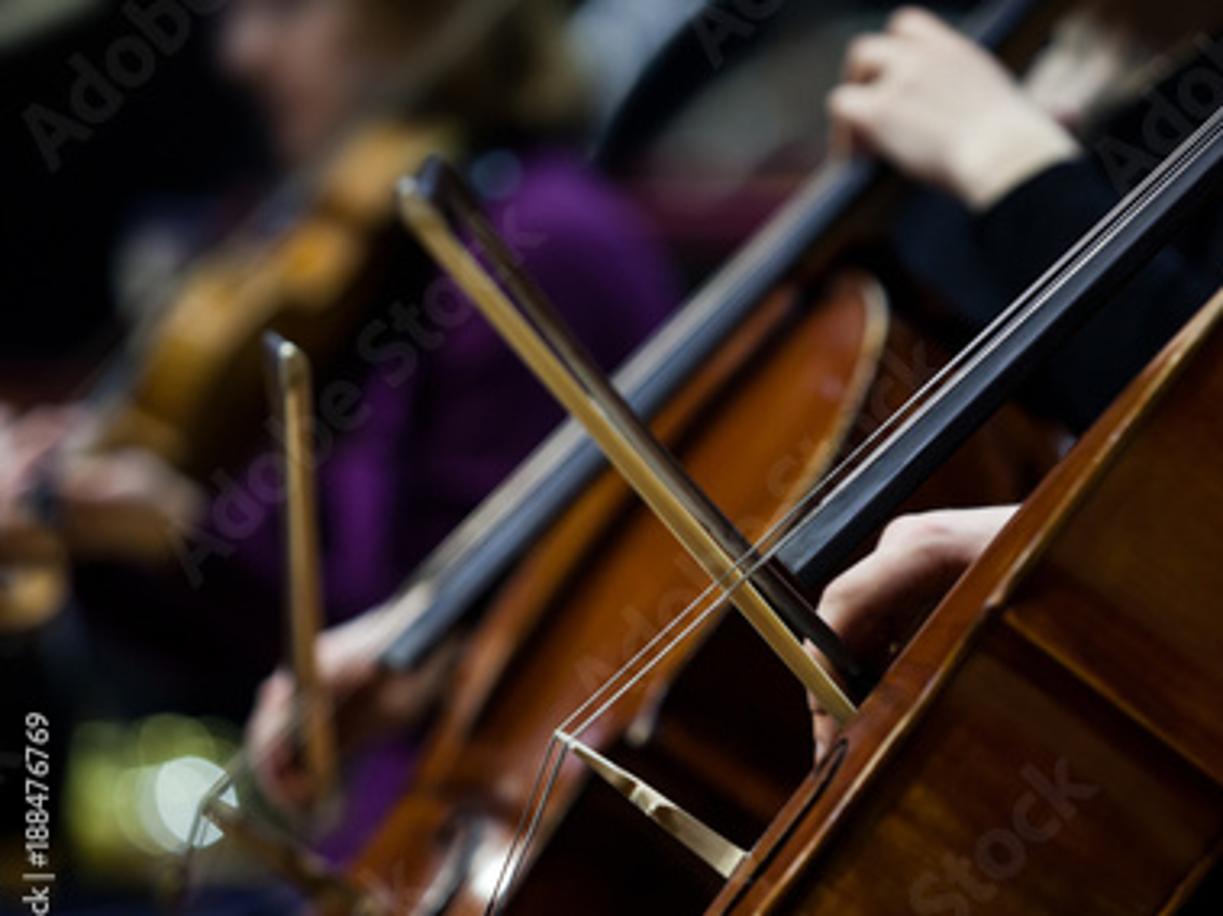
From this vantage point, how far off is the violin body at column 259, row 298? About 2.03 meters
Please report the distance between the lens and the cello body at column 646, row 733. About 1.45 meters
